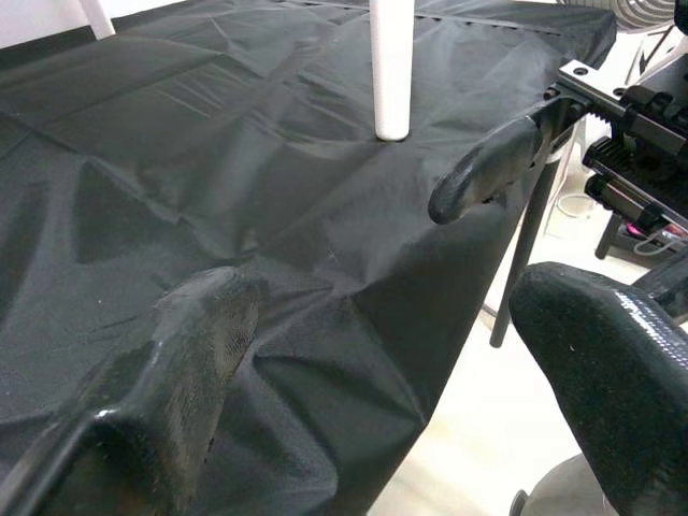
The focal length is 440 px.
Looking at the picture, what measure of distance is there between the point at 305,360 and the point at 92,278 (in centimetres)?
10.5

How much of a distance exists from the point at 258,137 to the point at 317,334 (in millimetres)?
163

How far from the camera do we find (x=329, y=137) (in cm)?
30.0

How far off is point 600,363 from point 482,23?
0.557 metres

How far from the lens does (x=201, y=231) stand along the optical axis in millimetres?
226

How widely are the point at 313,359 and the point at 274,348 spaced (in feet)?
0.057

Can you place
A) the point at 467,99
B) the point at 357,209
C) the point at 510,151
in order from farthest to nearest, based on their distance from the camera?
the point at 467,99, the point at 357,209, the point at 510,151

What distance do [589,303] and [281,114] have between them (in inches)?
11.47

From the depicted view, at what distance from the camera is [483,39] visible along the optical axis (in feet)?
1.566

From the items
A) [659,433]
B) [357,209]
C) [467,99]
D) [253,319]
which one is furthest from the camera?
[467,99]

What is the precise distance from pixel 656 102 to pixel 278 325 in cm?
16.9

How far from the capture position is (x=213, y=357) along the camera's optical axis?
3.01 inches

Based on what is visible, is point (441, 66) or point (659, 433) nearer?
point (659, 433)

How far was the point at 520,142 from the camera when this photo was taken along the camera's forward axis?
0.158 m

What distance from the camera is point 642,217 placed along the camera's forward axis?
0.159 metres

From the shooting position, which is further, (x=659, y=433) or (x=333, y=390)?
(x=333, y=390)

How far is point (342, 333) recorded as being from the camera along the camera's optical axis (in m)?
0.201

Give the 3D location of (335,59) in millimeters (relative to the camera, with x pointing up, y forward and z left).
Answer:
(185, 408, 12)

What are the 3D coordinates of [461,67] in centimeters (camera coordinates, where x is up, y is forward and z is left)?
(18.2, 41.7, -10.9)

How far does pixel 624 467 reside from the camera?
6.6cm

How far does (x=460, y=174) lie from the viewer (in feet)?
0.496

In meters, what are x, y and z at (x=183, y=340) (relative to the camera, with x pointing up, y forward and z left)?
(-0.013, 0.066, 0.025)

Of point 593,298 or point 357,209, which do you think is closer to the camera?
point 593,298
